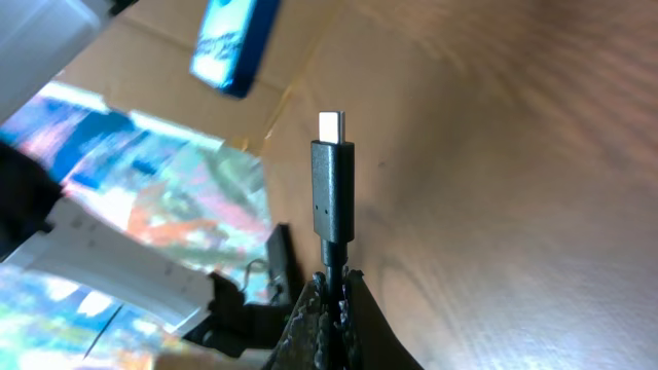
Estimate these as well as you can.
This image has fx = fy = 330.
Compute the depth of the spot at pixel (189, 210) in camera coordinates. approximately 104.1 centimeters
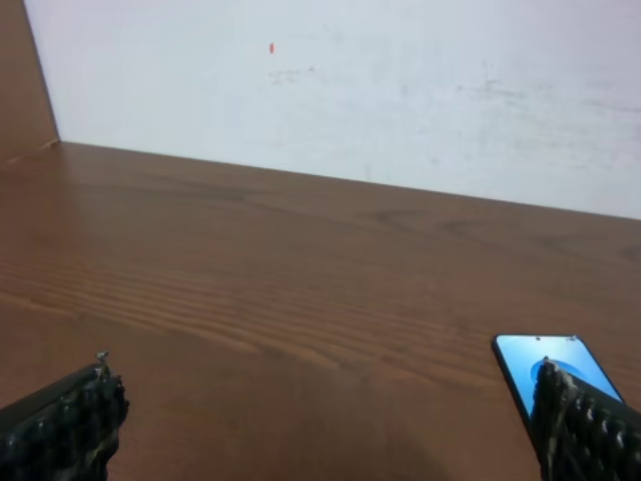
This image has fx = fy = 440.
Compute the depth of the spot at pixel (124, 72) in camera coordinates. approximately 62.1 centimeters
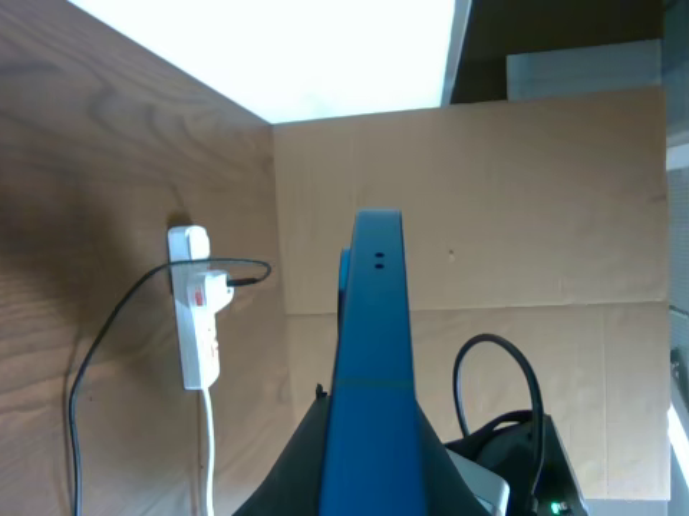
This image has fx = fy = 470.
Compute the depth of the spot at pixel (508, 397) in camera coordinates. approximately 92.3 centimeters
